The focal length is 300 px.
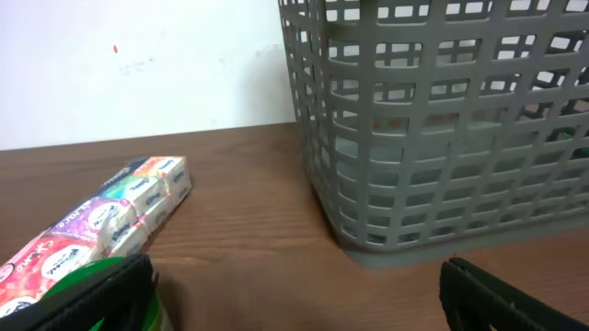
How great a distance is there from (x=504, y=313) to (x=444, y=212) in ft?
0.70

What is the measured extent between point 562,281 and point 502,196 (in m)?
0.11

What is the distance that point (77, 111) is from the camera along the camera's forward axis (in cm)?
56.3

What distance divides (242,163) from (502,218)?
0.36 meters

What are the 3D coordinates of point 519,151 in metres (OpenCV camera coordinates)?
(0.169, -0.012, 0.226)

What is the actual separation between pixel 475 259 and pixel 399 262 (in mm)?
79

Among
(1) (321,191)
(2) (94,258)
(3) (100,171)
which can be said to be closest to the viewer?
(2) (94,258)

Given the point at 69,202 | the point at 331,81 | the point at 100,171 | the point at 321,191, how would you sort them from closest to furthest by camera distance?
1. the point at 331,81
2. the point at 321,191
3. the point at 69,202
4. the point at 100,171

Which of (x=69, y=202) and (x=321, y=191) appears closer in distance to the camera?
(x=321, y=191)

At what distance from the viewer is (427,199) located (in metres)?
0.24

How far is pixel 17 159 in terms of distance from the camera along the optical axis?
53.4 cm

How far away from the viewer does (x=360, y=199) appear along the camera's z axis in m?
0.24

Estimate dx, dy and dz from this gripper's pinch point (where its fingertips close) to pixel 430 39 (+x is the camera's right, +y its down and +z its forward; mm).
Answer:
(72, -101, 63)

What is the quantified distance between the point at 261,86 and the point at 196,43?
0.14 metres

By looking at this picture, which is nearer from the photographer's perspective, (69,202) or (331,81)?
(331,81)

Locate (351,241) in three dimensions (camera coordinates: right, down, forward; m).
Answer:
(0.051, 0.072, 0.286)

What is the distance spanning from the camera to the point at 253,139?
57.0cm

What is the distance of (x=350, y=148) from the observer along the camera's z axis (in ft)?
0.73

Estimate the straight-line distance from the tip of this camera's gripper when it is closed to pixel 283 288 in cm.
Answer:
20.9

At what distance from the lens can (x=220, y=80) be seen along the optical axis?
1.890 ft

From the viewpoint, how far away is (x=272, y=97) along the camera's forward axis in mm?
608

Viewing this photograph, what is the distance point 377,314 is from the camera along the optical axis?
0.848ft

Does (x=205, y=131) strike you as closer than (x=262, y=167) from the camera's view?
No

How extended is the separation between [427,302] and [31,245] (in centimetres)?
35.9

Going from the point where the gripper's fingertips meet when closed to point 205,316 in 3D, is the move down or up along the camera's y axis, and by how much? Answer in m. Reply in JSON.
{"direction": "down", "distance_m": 0.100}

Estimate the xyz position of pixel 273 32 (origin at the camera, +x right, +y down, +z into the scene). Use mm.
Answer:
(-43, -245, 545)

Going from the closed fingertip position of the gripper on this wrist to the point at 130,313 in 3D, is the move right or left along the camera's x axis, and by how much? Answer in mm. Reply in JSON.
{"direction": "left", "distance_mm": 47}
